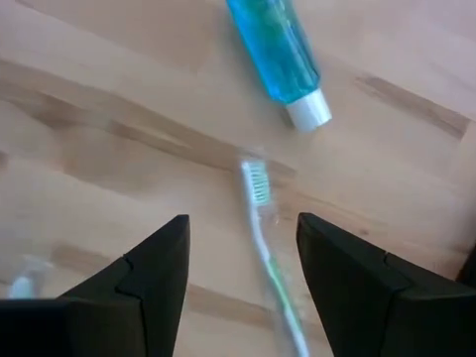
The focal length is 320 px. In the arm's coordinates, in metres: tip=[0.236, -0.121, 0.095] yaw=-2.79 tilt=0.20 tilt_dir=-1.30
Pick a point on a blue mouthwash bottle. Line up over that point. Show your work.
Blue mouthwash bottle: at (266, 20)
Going straight down, the gripper lands at: (232, 179)
Offset right in the image ≈ 0.017 m
Offset up in the image ≈ 0.094 m
Image right, in the arm's axes = (cos(yaw), sin(yaw)) = (cos(-2.79), sin(-2.79)) = (-0.939, -0.344)
Image up, in the arm's axes = (-sin(yaw), cos(yaw)) = (0.344, -0.939)
Move = offset right × image right + offset up × image up = 0.017 × (-0.939, -0.344) + 0.094 × (0.344, -0.939) = (0.016, -0.094) m
New position = tip + move = (0.236, -0.121) + (0.016, -0.094) = (0.252, -0.215) m
Length of the move = √(0.016² + (-0.094)²) = 0.095 m
Lined up before the move (within 0.02 m)? 0.095 ≥ 0.02, so no
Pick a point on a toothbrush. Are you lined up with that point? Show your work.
Toothbrush: at (253, 167)
Going straight down, the gripper lands at: (232, 179)
Offset right in the image ≈ 0.013 m
Offset up in the image ≈ 0.009 m
Image right, in the arm's axes = (cos(yaw), sin(yaw)) = (cos(-2.79), sin(-2.79)) = (-0.939, -0.344)
Image up, in the arm's axes = (-sin(yaw), cos(yaw)) = (0.344, -0.939)
Move = offset right × image right + offset up × image up = 0.013 × (-0.939, -0.344) + 0.009 × (0.344, -0.939) = (-0.009, -0.013) m
New position = tip + move = (0.236, -0.121) + (-0.009, -0.013) = (0.227, -0.134) m
Length of the move = √((-0.009)² + (-0.013)²) = 0.016 m
Lined up (within 0.02 m)? 0.016 < 0.02, so yes
